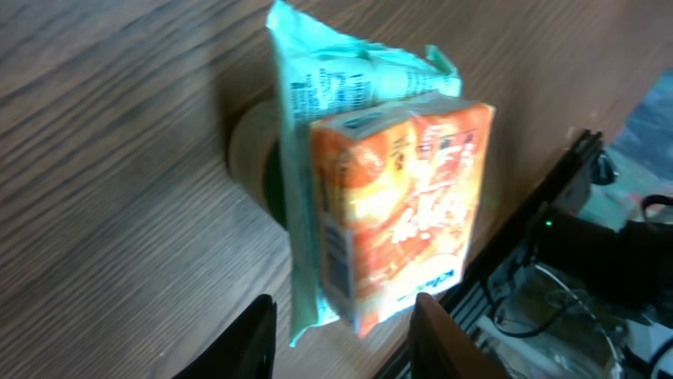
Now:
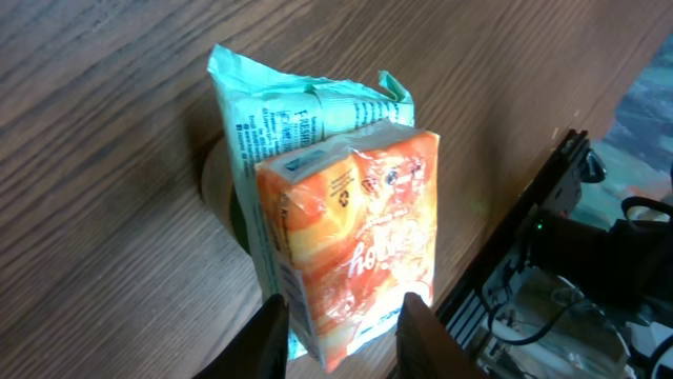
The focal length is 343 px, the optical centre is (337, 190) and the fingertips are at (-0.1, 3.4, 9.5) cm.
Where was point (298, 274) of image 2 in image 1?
[347, 234]
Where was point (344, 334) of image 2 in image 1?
[380, 300]
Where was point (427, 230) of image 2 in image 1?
[468, 204]
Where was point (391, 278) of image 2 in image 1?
[430, 248]
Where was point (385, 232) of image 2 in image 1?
[430, 201]
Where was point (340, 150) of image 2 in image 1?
[399, 112]
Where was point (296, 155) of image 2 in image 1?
[353, 115]
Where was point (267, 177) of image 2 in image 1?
[326, 134]
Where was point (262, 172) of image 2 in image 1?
[319, 129]
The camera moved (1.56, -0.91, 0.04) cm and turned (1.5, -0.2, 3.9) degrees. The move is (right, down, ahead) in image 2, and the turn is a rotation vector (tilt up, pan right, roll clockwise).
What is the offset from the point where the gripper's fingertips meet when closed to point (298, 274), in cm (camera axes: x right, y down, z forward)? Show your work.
Same point in image 1: (347, 234)
Lens distortion: small
Without the rotation = (347, 234) rotated by (-1.5, 0.2, -3.9) degrees = (352, 242)
Shift in x = 352 - 298 = 54 px
Pixels from centre = 352 - 337 = 15 px
Depth = (focal length · move right - pixels from centre · move ahead) / shift = (343 · 1.56 - 15 · 0.04) / 54 = (535.08 - 0.6) / 54 = 534.48 / 54 = 9.9 cm
Right of the camera = (x - centre x) · depth / focal length = (298 - 337) · 9.9 / 343 = -1.1 cm
Down from the camera = (y - centre y) · depth / focal length = (274 - 190) · 9.9 / 343 = 2.4 cm
Offset = (right, down, depth) - fingertips = (-1.1, 2.4, 9.9) - (-0.1, 3.4, 9.5) = (-1.0, -1.0, 0.4) cm
Between the fingers? maybe
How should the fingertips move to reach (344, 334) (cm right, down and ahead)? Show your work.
Same point in image 1: (380, 300)
Lens distortion: small
Without the rotation = (380, 300) rotated by (-1.5, 0.2, -3.9) degrees = (389, 307)
Shift in x = 389 - 344 = 45 px
Pixels from centre = 389 - 337 = 52 px
Depth = (focal length · move right - pixels from centre · move ahead) / shift = (343 · 1.56 - 52 · 0.04) / 45 = (535.08 - 2.08) / 45 = 533 / 45 = 11.8 cm
Right of the camera = (x - centre x) · depth / focal length = (344 - 337) · 11.8 / 343 = 0.2 cm
Down from the camera = (y - centre y) · depth / focal length = (334 - 190) · 11.8 / 343 = 5.0 cm
Offset = (right, down, depth) - fingertips = (0.2, 5.0, 11.8) - (-0.1, 3.4, 9.5) = (0.3, 1.6, 2.3) cm
Between the fingers? no
